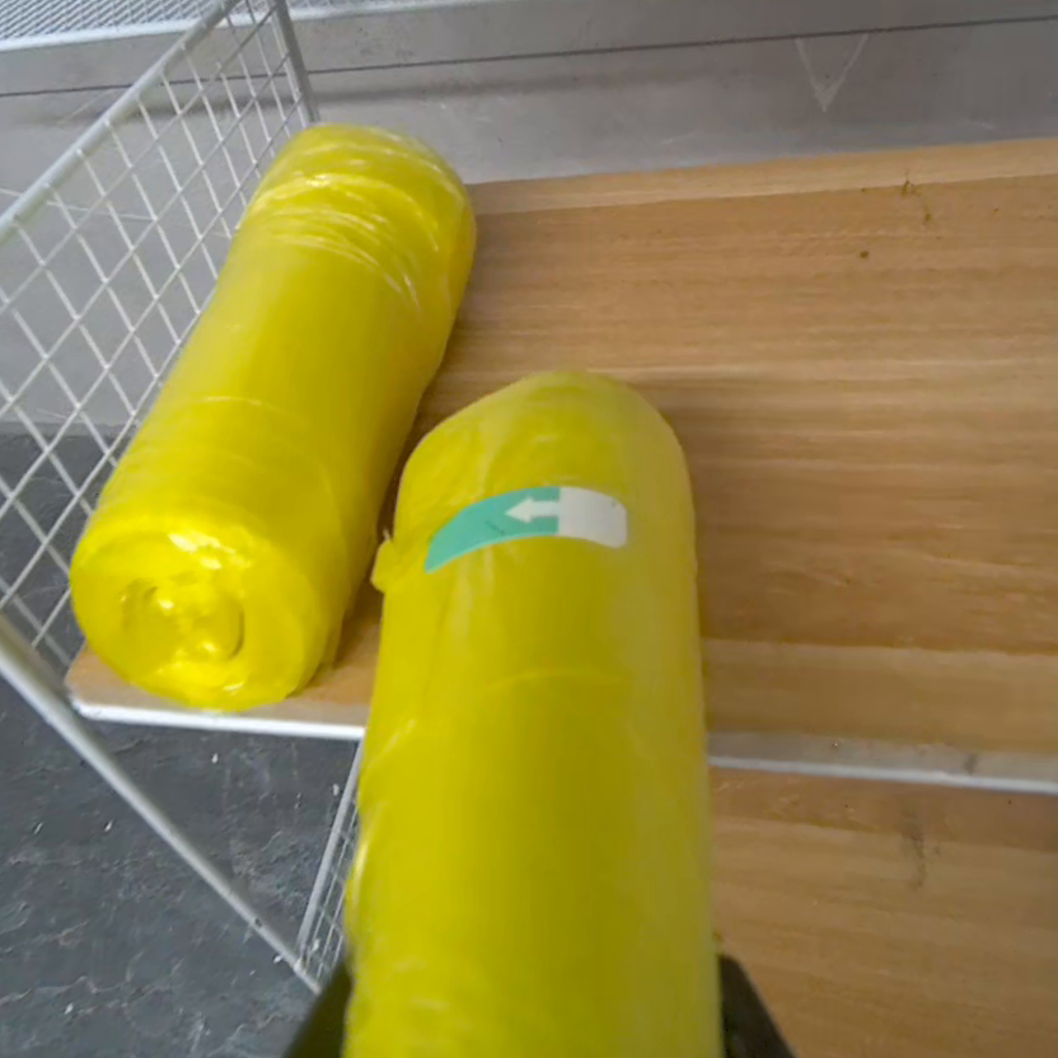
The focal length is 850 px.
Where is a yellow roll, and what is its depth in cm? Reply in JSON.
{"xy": [219, 558], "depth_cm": 14.0}
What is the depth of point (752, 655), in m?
0.160
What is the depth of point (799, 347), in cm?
21.3
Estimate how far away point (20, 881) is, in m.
0.420
